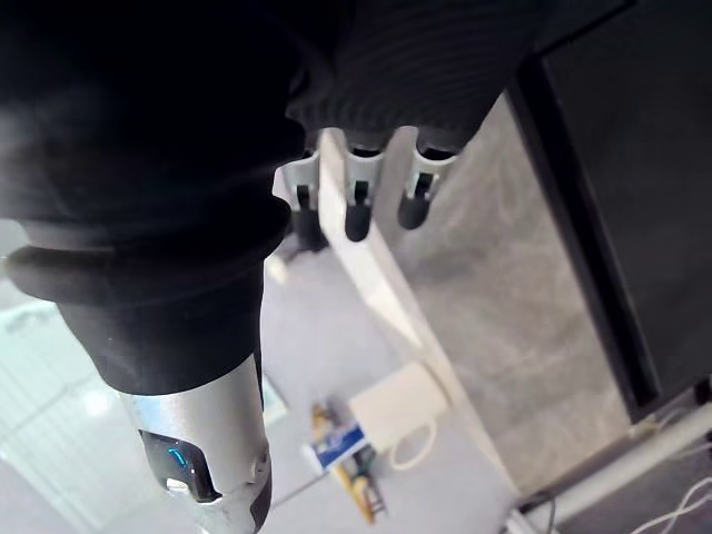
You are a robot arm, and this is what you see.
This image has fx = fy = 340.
<question>the surface at x=675, y=317 or the surface at x=375, y=45 nearer to camera</question>
<answer>The surface at x=375, y=45.</answer>
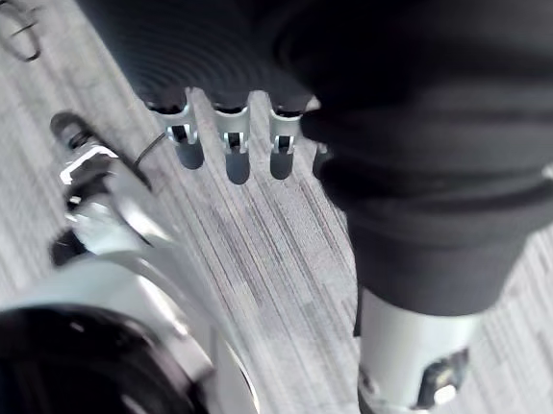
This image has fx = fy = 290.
<question>the surface at x=488, y=378 or the surface at x=89, y=106 nearer to camera</question>
<answer>The surface at x=89, y=106.</answer>
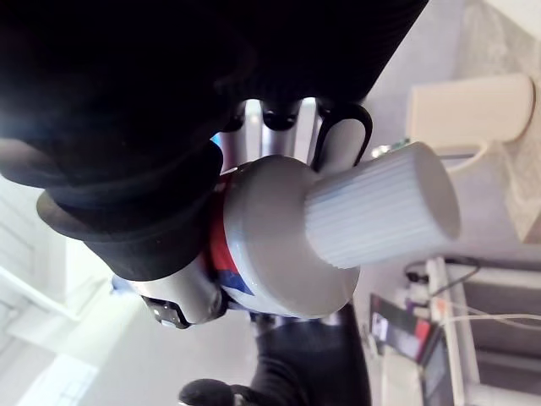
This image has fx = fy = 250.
<question>the surface at x=222, y=300 or the surface at x=106, y=255 nearer to camera</question>
<answer>The surface at x=106, y=255.</answer>
